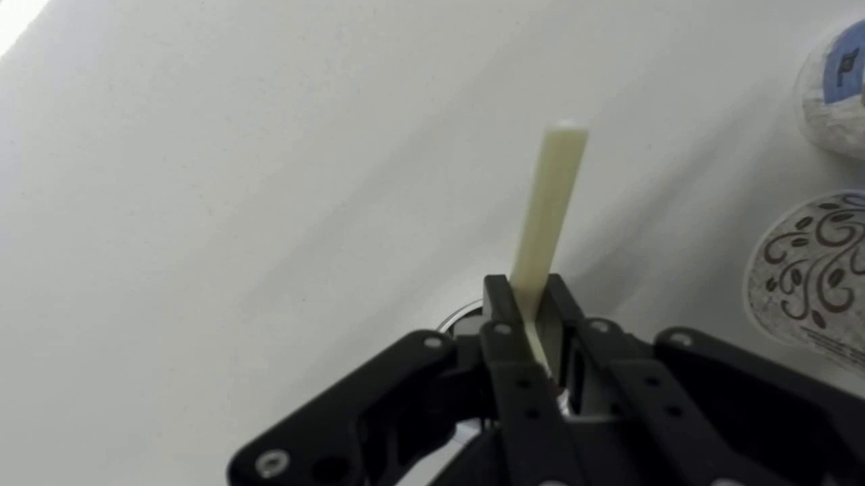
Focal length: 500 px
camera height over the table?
around 23.5 centimetres
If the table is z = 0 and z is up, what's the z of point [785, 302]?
around 2.2 centimetres
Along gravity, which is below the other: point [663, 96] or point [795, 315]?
point [663, 96]
